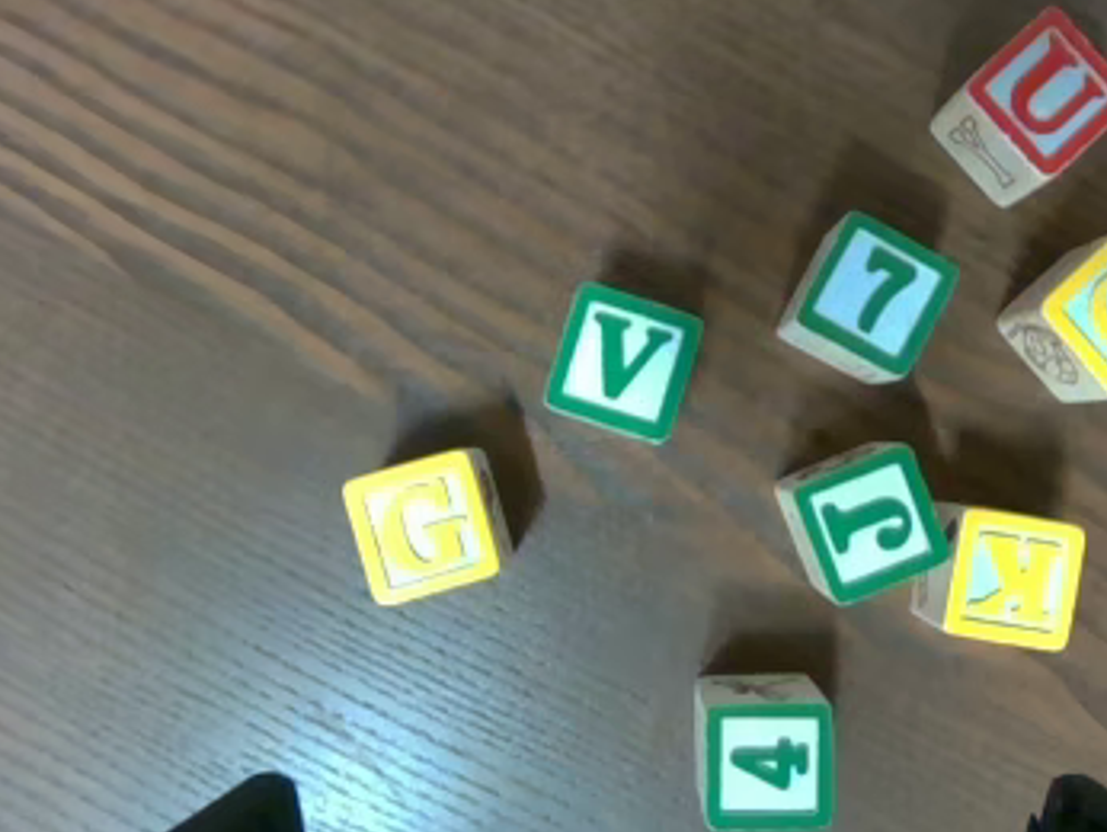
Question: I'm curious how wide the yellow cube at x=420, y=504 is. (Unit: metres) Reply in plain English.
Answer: For the yellow cube at x=420, y=504, the width is 0.033 metres.

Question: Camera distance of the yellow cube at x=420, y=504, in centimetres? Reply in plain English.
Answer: The depth of the yellow cube at x=420, y=504 is 23.9 centimetres.

